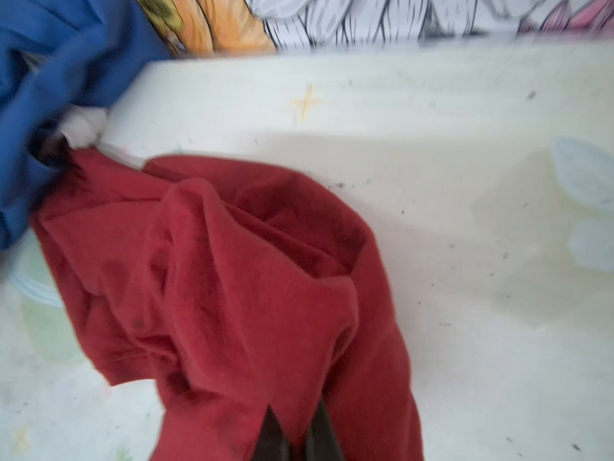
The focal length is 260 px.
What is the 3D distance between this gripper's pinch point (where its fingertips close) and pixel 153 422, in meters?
0.20

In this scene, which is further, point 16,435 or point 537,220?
point 16,435

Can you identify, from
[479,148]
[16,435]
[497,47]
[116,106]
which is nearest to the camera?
[479,148]

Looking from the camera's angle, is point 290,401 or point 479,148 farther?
point 479,148

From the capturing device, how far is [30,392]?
10.20 inches

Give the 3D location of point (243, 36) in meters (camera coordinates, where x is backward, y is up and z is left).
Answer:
(-0.305, 0.209, 0.075)

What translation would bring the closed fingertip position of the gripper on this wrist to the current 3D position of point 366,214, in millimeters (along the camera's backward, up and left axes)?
(-120, 65, -53)

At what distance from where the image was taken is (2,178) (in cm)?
25.0

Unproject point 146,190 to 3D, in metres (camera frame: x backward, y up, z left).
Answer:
(-0.262, 0.038, 0.167)

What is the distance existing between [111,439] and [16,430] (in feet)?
0.45

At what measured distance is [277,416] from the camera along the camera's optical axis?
2.73 inches

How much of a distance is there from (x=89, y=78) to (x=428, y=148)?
14.92 inches

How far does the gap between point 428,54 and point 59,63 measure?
0.36 m

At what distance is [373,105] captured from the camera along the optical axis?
0.779 ft

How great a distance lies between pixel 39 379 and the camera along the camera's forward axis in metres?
0.26

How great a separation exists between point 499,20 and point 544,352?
239 mm

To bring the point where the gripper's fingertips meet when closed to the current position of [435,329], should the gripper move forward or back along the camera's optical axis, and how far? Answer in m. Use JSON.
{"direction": "forward", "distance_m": 0.085}

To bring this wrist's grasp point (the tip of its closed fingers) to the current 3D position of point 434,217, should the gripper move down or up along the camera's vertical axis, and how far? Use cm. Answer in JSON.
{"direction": "up", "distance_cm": 6.3}

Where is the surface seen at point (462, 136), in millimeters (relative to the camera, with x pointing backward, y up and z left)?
(-209, 68, -120)

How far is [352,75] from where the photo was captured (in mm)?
252

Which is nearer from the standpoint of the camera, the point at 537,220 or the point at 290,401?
the point at 290,401

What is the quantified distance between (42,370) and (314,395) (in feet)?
1.18

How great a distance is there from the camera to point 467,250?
0.18 meters

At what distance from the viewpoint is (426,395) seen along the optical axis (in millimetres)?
168

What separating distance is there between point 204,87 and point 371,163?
0.720 feet

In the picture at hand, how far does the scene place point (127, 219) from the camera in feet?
0.82

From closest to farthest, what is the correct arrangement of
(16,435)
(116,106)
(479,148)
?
(479,148)
(16,435)
(116,106)
